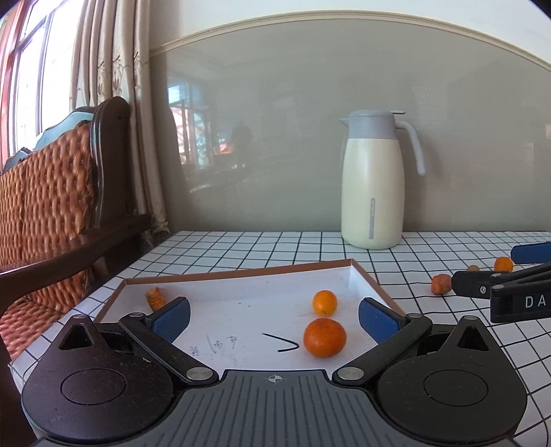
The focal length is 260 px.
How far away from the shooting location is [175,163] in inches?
25.87

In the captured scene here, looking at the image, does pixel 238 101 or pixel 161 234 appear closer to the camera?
pixel 238 101

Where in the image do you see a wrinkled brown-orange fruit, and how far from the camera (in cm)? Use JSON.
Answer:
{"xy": [155, 298], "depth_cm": 30.5}

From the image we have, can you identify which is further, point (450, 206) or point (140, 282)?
point (450, 206)

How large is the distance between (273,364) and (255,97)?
0.57 metres

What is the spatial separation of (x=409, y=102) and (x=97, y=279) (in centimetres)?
86.9

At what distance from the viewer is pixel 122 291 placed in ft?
1.00

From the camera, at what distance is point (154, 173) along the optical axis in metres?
0.64

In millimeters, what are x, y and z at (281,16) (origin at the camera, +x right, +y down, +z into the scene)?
(15, -559, 470)

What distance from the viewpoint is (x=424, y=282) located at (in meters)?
0.35

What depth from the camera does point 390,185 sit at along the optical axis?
1.452ft

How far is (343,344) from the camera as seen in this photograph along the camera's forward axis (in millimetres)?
231

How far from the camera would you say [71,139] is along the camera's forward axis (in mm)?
502

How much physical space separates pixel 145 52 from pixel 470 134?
0.90 metres

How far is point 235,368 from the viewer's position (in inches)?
9.08

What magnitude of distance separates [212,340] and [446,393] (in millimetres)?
265

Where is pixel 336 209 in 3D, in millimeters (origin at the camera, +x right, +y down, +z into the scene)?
(147, -69, 613)

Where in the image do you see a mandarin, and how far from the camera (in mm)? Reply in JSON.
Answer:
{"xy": [324, 337], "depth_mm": 228}

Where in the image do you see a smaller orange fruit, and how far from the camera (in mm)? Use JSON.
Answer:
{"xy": [324, 302], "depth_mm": 295}

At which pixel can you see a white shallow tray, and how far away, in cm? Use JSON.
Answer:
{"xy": [370, 280], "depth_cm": 30.2}

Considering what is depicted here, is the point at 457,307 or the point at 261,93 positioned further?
the point at 261,93
